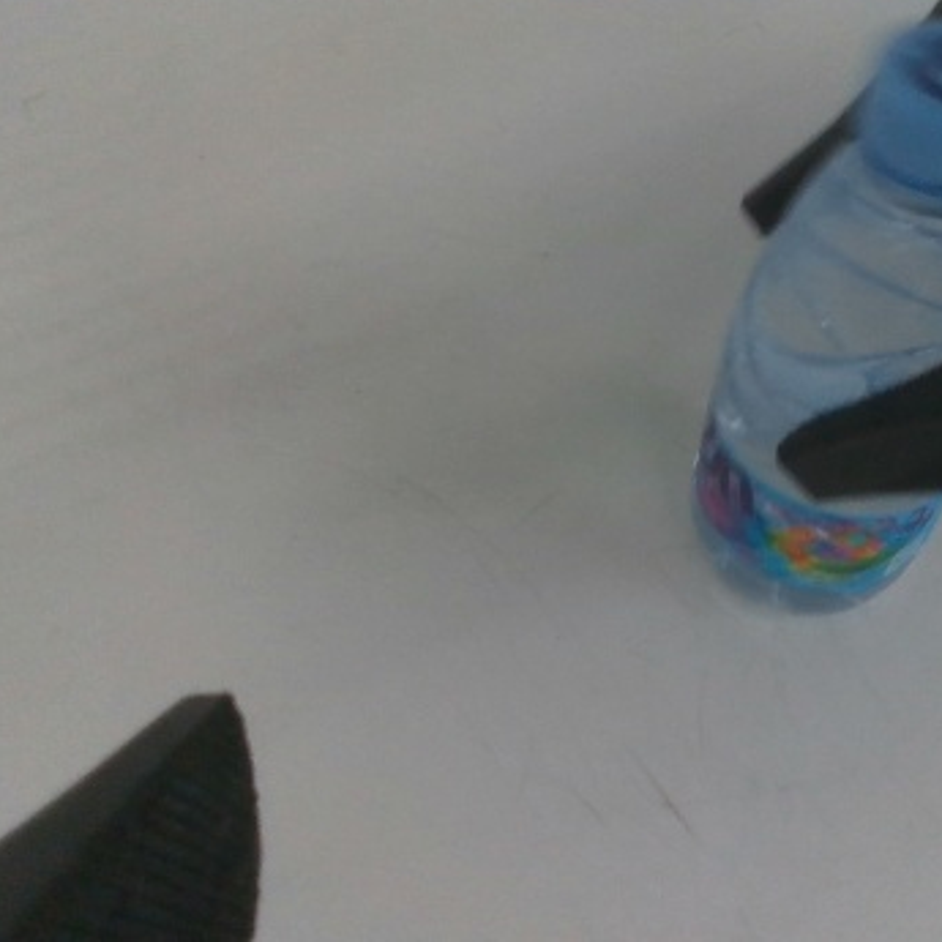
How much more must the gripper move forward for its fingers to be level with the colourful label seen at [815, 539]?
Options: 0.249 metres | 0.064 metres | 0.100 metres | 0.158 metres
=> 0.158 metres
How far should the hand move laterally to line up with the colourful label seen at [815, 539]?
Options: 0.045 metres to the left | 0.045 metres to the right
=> 0.045 metres to the right
